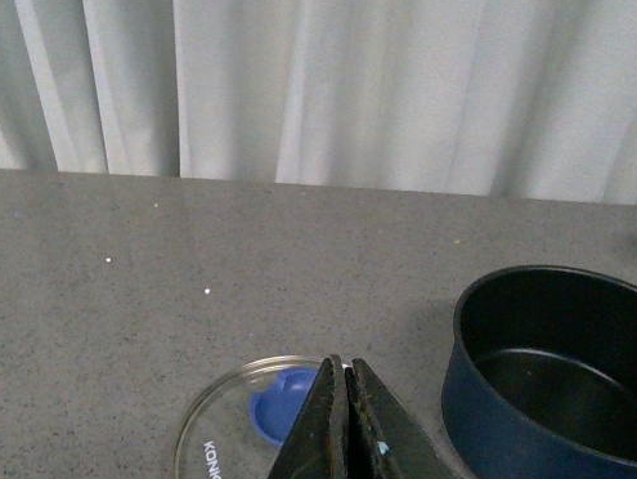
Looking at this photo, what's the depth of the surface at [174, 330] (centimeters)? No need to be exact.
approx. 43cm
depth of the surface at [497, 211]
(Unit: centimeters) No need to be exact.
approx. 65cm
Quick one: depth of the surface at [332, 313] (centimeters)? No need to be exact.
approx. 46cm
I'm wondering how far the surface at [332, 313] is from the surface at [497, 211]. (Unit: centimeters) No need to be exact.
approx. 29cm
I want to know how far the surface at [43, 308] is from the surface at [532, 232]. (Unit: centimeters) No need to be exact.
approx. 53cm
Tell me how far into the scene the surface at [185, 116] sits, measured from the camera. (Unit: centimeters) No need to be exact.
approx. 64cm
